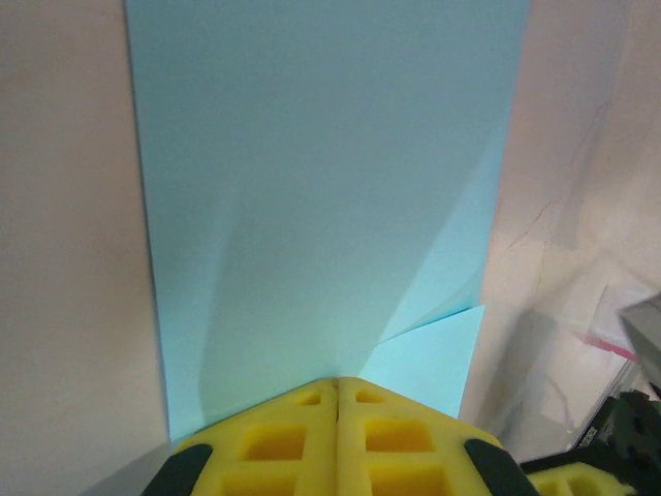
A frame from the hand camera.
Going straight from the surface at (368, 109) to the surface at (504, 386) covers 15.3 centimetres.
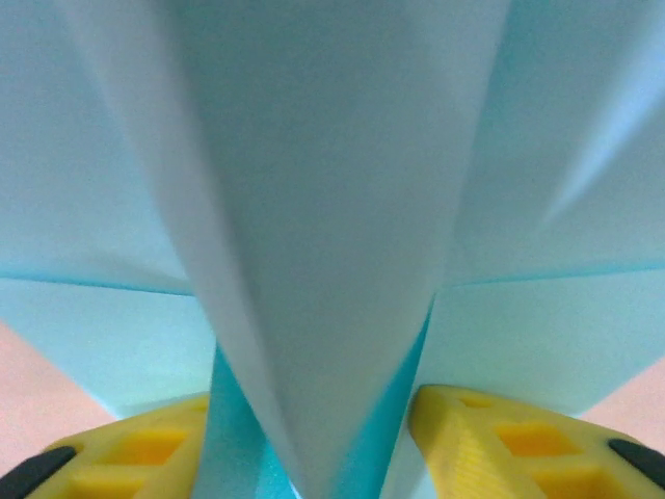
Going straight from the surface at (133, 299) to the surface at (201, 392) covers 2.5 centimetres.
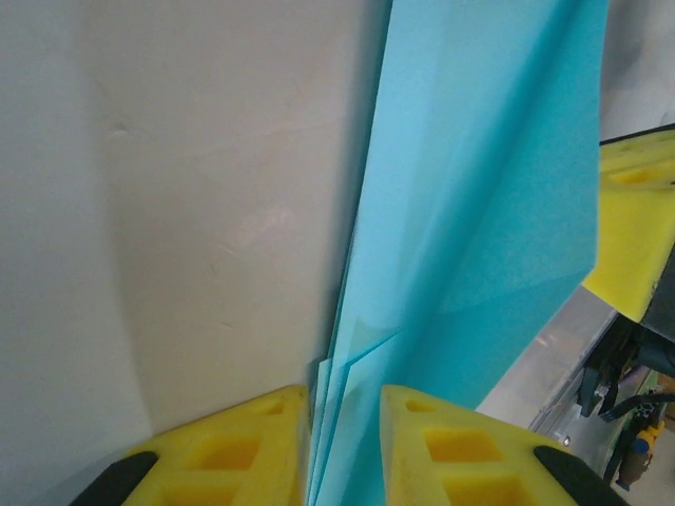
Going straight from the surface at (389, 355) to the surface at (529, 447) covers 5.1 centimetres.
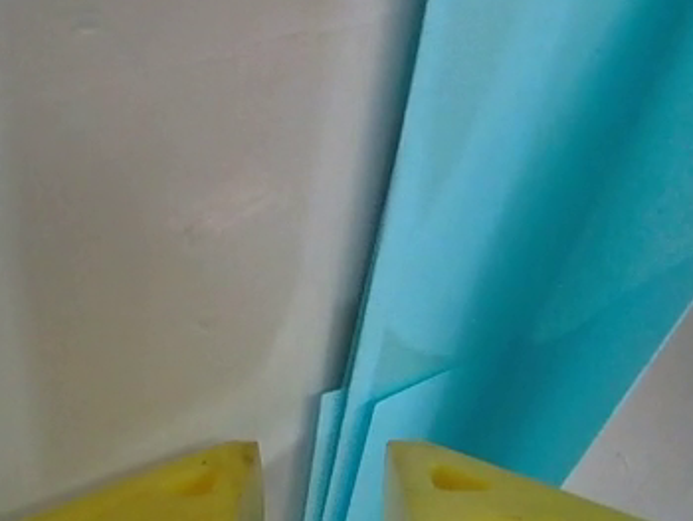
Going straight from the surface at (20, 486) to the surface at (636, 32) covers 11.2 centimetres.
